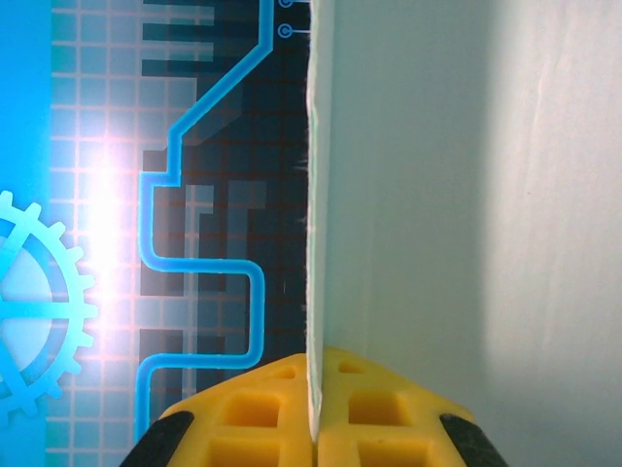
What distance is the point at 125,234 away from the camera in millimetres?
455

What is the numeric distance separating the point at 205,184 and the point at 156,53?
0.17m

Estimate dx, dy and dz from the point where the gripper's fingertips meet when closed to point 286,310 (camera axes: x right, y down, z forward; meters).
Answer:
(-0.031, 0.060, 0.366)

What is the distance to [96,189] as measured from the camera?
45.3cm

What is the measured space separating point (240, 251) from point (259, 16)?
28.5 cm

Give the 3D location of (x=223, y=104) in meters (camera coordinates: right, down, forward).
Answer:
(-0.106, -0.155, 0.455)

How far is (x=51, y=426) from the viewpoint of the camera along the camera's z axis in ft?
1.50

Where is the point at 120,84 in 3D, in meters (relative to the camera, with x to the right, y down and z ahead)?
(-0.229, -0.179, 0.452)

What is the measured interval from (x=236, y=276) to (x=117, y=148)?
211 mm

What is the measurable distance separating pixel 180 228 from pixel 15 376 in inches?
10.58

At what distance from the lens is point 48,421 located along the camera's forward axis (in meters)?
0.46

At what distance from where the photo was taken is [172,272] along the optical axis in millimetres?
457

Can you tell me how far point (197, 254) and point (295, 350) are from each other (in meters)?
0.17

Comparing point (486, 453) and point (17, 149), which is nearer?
point (486, 453)

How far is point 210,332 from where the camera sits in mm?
458

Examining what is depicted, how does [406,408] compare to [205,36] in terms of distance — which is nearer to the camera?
[406,408]

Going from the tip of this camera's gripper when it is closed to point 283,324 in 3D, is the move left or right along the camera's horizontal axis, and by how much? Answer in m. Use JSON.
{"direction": "left", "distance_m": 0.035}

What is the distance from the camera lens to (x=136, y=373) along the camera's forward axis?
457mm

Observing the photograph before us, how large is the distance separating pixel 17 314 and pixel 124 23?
0.37 metres

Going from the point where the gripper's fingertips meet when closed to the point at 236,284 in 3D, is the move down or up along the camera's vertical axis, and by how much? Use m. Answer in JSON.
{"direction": "down", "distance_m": 0.028}

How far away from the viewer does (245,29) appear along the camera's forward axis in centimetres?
45.4

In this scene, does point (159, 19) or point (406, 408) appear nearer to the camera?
point (406, 408)

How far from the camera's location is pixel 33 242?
0.45 m

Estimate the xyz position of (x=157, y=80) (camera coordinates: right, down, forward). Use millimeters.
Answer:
(-184, -184, 453)

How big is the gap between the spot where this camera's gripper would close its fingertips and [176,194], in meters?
0.41
